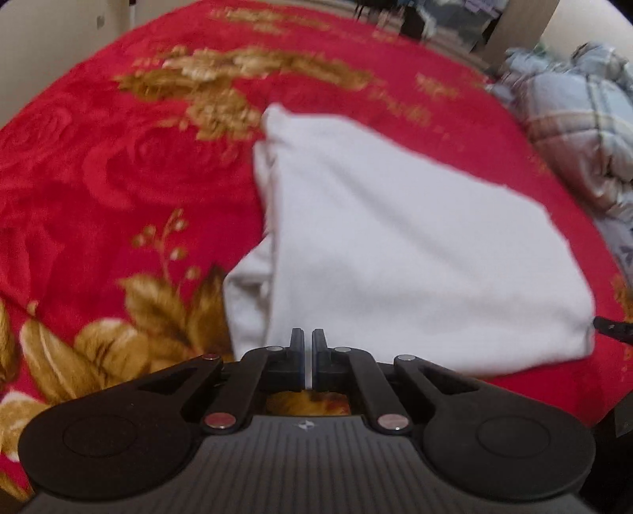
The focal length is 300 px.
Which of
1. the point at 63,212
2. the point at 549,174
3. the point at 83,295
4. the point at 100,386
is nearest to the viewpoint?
the point at 100,386

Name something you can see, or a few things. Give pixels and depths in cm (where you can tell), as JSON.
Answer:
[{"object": "crumpled plaid quilt", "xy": [574, 131]}, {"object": "folded white garment", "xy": [404, 253], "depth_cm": 23.0}]

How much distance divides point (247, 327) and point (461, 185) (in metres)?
0.32

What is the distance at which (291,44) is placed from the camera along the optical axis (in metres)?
0.59

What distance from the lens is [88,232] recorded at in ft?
0.64

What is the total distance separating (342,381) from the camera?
3.80 inches

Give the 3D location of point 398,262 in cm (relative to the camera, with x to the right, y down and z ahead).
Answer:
(6.9, 0.0, 22.1)

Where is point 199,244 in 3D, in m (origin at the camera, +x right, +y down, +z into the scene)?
(-0.086, -0.015, 0.218)

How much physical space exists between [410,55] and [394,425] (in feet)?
4.21

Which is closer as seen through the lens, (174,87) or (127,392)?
(127,392)

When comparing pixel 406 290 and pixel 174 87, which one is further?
pixel 174 87

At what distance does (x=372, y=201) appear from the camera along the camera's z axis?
25.8 centimetres

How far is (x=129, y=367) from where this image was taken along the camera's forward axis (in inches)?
6.22

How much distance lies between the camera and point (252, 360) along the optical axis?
9.5cm

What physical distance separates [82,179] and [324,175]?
0.24m

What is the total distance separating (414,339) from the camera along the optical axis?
19.9 centimetres

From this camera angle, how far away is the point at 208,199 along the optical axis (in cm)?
24.4

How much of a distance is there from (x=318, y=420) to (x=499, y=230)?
0.35 m
